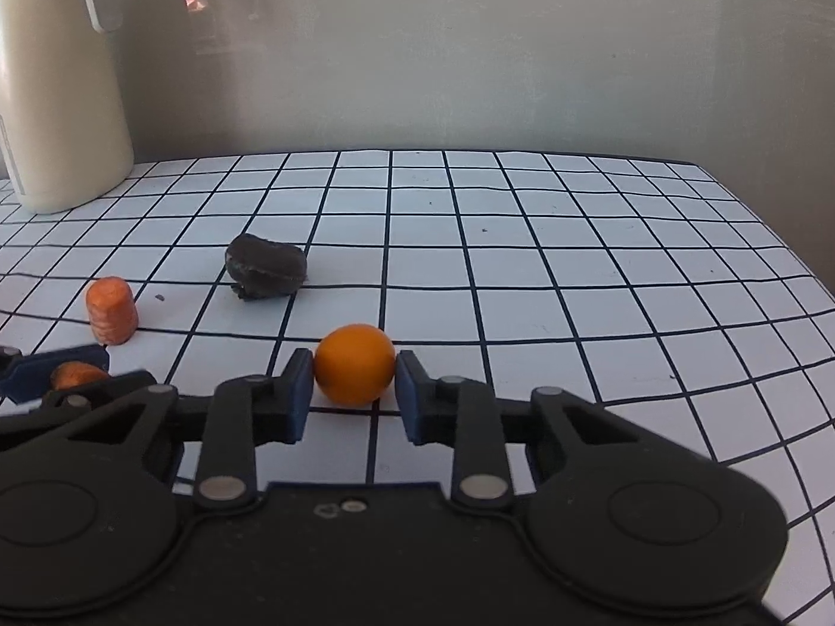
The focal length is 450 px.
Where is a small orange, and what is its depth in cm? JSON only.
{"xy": [353, 366], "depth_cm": 14.0}
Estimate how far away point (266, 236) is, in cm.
28.5
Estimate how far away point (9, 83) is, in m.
0.273
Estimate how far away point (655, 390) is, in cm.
15.8
